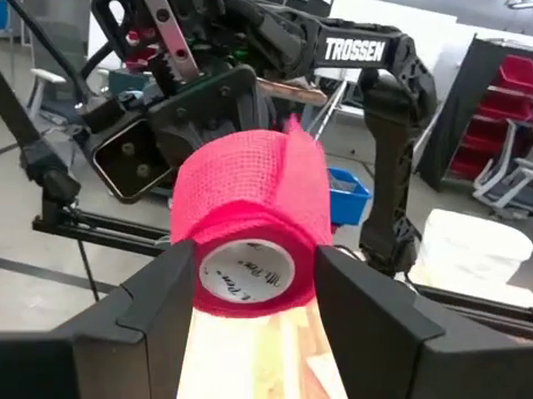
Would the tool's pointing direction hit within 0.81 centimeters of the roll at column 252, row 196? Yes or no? no
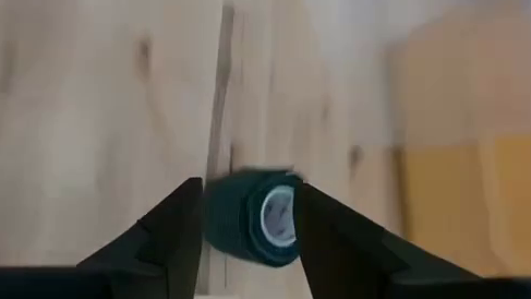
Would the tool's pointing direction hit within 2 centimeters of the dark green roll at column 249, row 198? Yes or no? no
